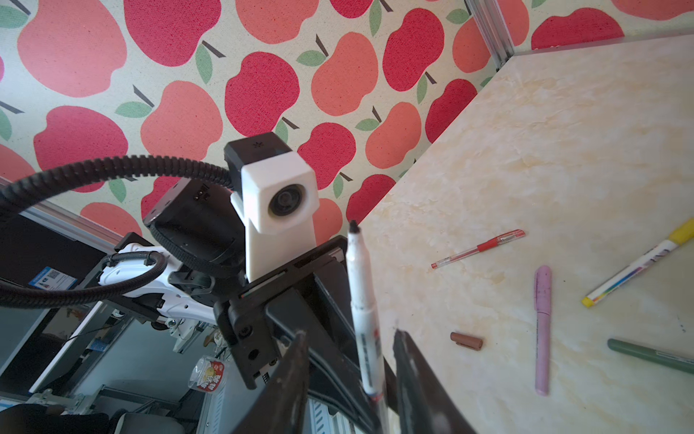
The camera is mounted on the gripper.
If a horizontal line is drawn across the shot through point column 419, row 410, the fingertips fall above it.
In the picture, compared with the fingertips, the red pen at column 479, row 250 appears higher.
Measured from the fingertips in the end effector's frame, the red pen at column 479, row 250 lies 213 millimeters to the right, 149 millimeters down and 258 millimeters forward.
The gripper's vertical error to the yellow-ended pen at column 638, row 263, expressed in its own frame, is 81 millimeters down.
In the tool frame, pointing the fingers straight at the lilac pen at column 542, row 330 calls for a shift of 226 millimeters to the right and 161 millimeters down.
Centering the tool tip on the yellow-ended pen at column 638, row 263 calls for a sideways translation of 311 millimeters to the right.
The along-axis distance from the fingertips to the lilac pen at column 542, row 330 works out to 128 millimeters.
